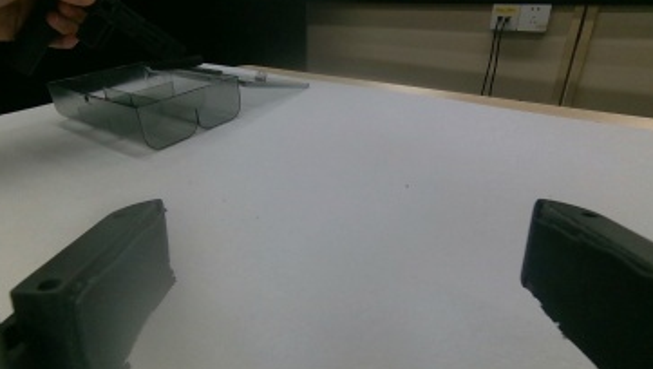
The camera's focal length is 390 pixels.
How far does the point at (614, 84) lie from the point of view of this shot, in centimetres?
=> Around 121.7 cm
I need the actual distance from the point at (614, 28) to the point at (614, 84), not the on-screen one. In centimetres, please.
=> Around 16.1 cm
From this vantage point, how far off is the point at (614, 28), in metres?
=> Around 1.166 m
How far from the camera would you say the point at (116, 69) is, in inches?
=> Around 19.0 in
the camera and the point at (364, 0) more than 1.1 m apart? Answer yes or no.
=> Yes
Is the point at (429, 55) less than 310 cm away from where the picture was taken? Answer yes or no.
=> Yes
